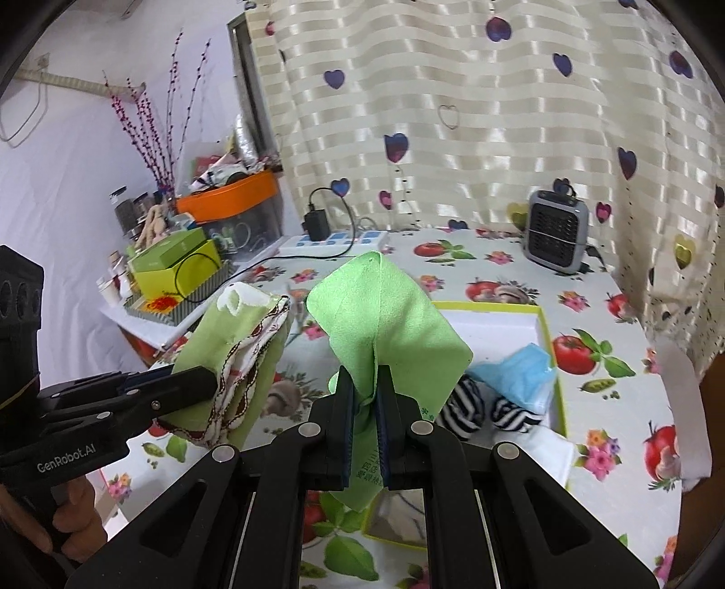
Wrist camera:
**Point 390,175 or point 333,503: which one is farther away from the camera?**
point 390,175

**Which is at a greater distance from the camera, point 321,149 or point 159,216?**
Probably point 159,216.

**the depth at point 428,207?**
Estimated at 59.4 centimetres.

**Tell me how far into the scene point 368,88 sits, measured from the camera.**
Estimated at 46.5 centimetres.

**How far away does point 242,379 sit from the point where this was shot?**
Point 242,379 sits about 13.7 centimetres away.

